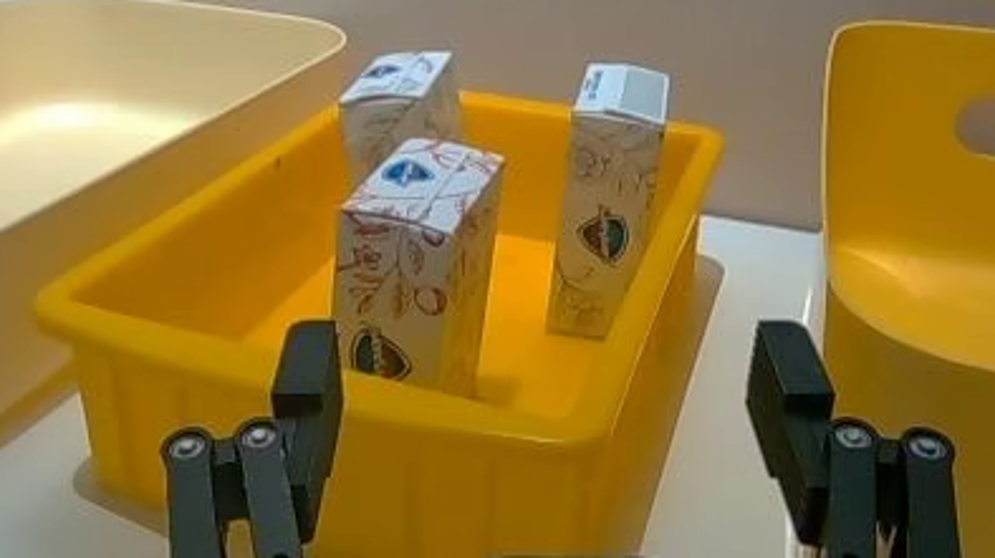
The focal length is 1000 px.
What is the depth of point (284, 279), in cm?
43.0
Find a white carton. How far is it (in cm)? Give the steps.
Pixel: (619, 114)
Edge pixels: (591, 337), (625, 66)
Size in the image = sqrt((625 - 591)^2 + (337 - 66)^2) = 273 px
True size ≈ 11.1 cm
Distance from the camera = focal length * true size / size in the image = 1000 * 11.1 / 273 = 40.7 cm
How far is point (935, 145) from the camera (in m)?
0.46
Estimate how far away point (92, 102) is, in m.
0.64
